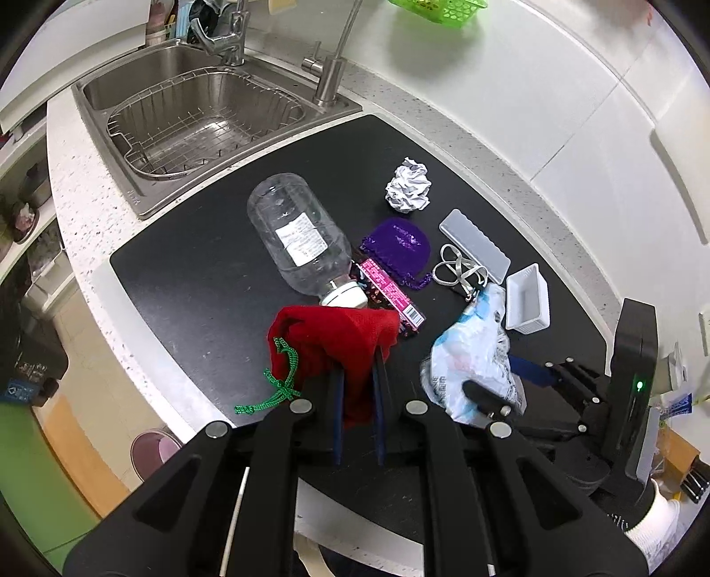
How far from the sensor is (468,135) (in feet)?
1.263

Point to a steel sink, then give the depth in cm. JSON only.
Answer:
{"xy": [199, 111], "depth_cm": 43.4}

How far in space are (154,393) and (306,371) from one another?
14.5cm

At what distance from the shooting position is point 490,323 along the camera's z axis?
0.211 metres

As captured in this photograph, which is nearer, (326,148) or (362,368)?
(362,368)

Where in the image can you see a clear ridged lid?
(475, 244)

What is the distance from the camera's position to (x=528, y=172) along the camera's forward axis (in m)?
0.368

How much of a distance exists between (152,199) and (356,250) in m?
0.223

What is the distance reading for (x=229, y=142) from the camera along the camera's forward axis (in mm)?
479

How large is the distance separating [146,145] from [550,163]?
0.746 meters

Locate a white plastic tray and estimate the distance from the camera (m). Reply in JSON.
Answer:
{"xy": [527, 297], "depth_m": 0.285}

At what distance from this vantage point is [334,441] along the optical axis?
0.070 metres

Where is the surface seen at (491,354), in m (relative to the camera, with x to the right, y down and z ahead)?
(0.112, 0.055, 0.198)

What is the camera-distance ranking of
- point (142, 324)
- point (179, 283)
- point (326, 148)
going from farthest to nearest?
point (326, 148)
point (179, 283)
point (142, 324)

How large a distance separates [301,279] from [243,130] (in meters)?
0.468

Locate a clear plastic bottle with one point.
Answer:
[301,235]

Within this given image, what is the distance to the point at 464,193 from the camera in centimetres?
38.4

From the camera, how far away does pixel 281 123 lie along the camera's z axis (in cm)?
40.9

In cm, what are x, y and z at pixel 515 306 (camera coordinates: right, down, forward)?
(20.3, 2.4, 30.1)

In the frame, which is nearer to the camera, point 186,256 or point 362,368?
point 362,368

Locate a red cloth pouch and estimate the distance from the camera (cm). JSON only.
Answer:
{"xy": [333, 341], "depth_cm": 10.6}

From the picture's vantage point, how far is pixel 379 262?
0.864 feet

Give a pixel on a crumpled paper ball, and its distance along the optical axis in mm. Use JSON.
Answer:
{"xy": [408, 187], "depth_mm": 283}
